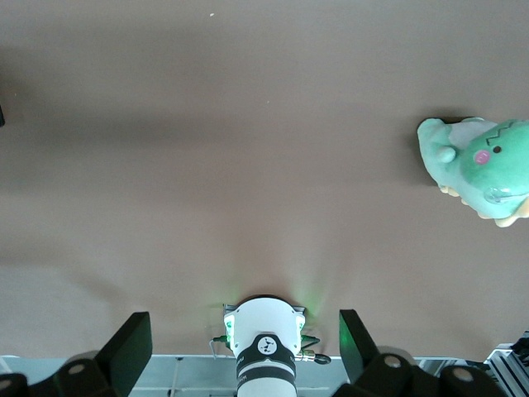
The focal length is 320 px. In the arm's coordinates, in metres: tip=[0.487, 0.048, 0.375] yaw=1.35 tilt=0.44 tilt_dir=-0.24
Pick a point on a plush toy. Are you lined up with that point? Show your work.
Plush toy: at (476, 157)
Going straight down, the gripper lands at: (258, 107)
Gap right in the image ≈ 0.268 m
Gap up in the image ≈ -0.025 m
Image right, in the arm's axes = (cos(yaw), sin(yaw)) = (cos(1.35), sin(1.35)) = (0.219, 0.976)
Image up, in the arm's axes = (-sin(yaw), cos(yaw)) = (-0.976, 0.219)
Move = gap right × image right + gap up × image up = 0.268 × (0.219, 0.976) + (-0.025) × (-0.976, 0.219) = (0.083, 0.256) m
Goal = tip + move = (0.487, 0.048) + (0.083, 0.256) = (0.570, 0.304) m
Distance to move = √(0.083² + 0.256²) = 0.269 m
Lined up (within 0.02 m)? 0.269 ≥ 0.02, so no
